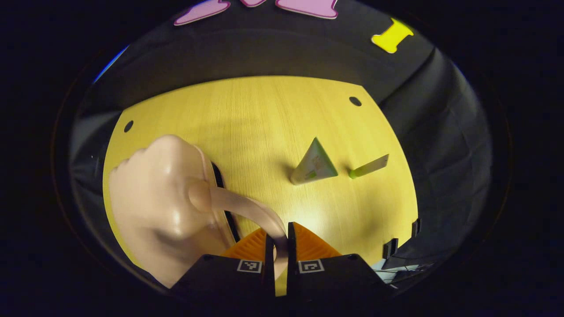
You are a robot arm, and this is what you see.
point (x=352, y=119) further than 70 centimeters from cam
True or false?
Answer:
False.
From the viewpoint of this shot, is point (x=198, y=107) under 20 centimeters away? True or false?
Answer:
False.
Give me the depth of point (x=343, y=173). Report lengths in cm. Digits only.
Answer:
30.1
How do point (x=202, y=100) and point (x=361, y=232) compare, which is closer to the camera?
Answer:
point (x=361, y=232)
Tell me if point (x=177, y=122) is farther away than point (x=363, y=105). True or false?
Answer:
False.
